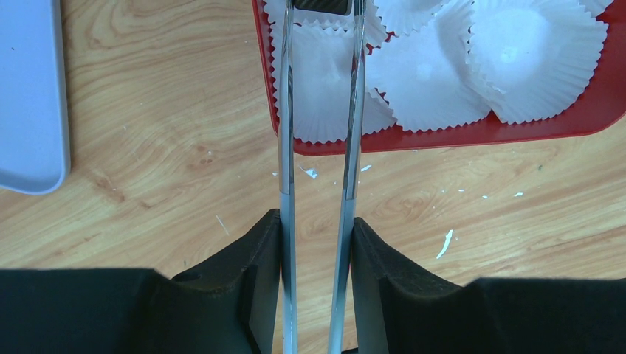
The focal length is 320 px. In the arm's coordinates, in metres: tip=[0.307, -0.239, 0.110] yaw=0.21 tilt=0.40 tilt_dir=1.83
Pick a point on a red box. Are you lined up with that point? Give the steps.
Red box: pixel (599, 108)
Where the gripper would land: (322, 144)
Offset right in the image ≈ 0.151 m
Offset up in the image ≈ 0.042 m
Image right, in the arm's axes = (cos(yaw), sin(yaw)) = (cos(0.21), sin(0.21)) = (0.978, 0.208)
Image up, in the arm's axes = (-sin(yaw), cos(yaw)) = (-0.208, 0.978)
Move = offset right × image right + offset up × image up = 0.151 × (0.978, 0.208) + 0.042 × (-0.208, 0.978) = (0.139, 0.072) m
Goal = tip + move = (0.307, -0.239) + (0.139, 0.072) = (0.446, -0.167) m
Length of the move = √(0.139² + 0.072²) = 0.157 m
Lined up (within 0.02 m)? 0.157 ≥ 0.02, so no
